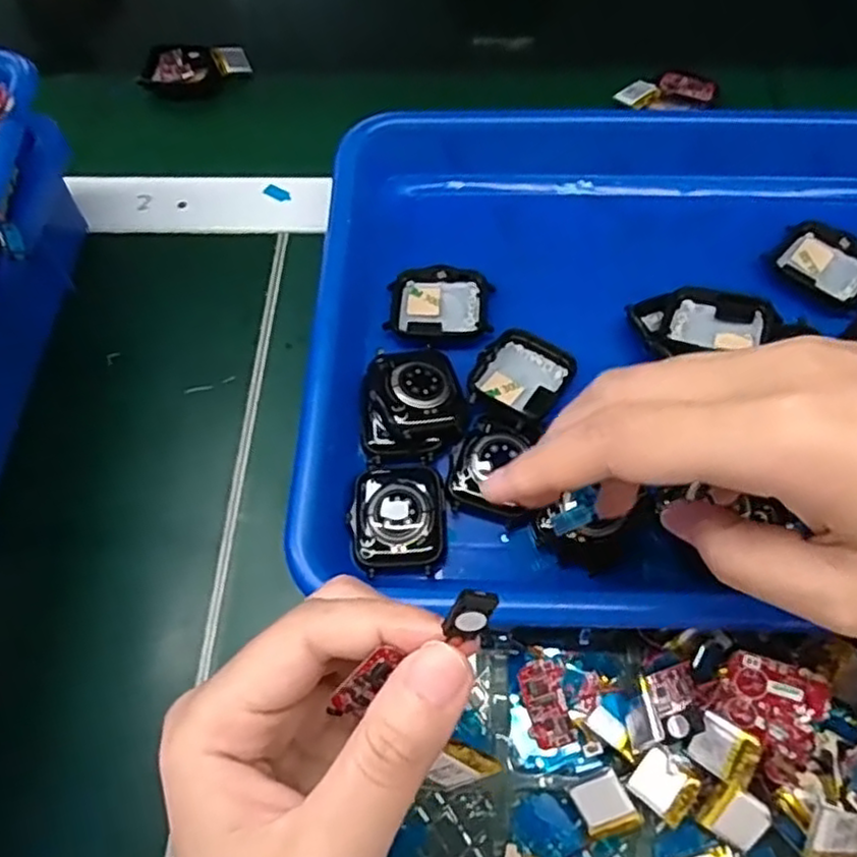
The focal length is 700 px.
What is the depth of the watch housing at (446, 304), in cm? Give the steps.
Endpoints: (389, 289), (495, 289)
Real span ≈ 4.8 cm
Span in the image = 495 - 389 = 106 px
Distance = focal length * real span / span in the image = 700 * 4.8 / 106 = 31.7 cm
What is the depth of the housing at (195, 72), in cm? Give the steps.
Endpoints: (141, 72), (253, 72)
Real span ≈ 6.9 cm
Span in the image = 253 - 141 = 112 px
Distance = focal length * real span / span in the image = 700 * 6.9 / 112 = 43.1 cm
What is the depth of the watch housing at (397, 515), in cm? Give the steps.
Endpoints: (397, 468), (397, 571)
Real span ≈ 4.0 cm
Span in the image = 571 - 468 = 103 px
Distance = focal length * real span / span in the image = 700 * 4.0 / 103 = 27.2 cm
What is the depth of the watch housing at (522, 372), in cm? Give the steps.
Endpoints: (478, 355), (560, 397)
Real span ≈ 3.9 cm
Span in the image = sqrt((560 - 478)^2 + (397 - 355)^2) = 92 px
Distance = focal length * real span / span in the image = 700 * 3.9 / 92 = 29.7 cm
